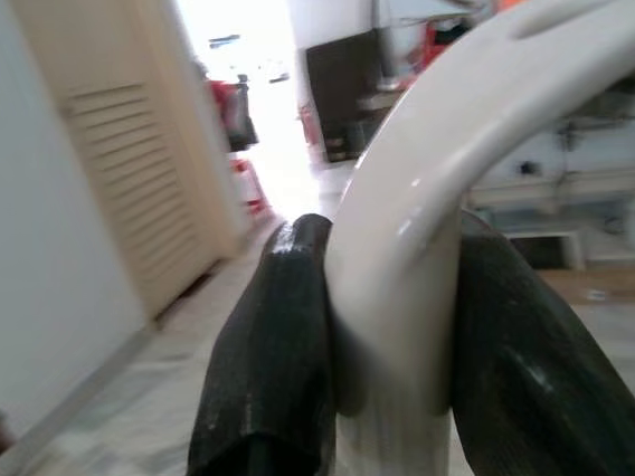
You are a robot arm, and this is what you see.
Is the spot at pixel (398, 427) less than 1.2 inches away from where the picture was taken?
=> no
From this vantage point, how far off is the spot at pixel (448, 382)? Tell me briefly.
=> Estimated at 2.8 inches.
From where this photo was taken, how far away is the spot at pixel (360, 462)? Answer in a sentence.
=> The spot at pixel (360, 462) sits about 3.3 inches away.
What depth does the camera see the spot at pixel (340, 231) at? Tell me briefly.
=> Close to 2.6 inches.
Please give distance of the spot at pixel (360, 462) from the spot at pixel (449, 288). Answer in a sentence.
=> My estimate is 1.6 inches.
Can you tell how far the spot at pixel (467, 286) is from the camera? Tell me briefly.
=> 2.6 inches or so.
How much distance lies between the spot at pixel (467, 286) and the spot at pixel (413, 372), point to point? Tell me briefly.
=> Somewhere around 0.6 inches.
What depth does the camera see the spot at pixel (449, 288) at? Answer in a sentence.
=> I'd say 2.4 inches.
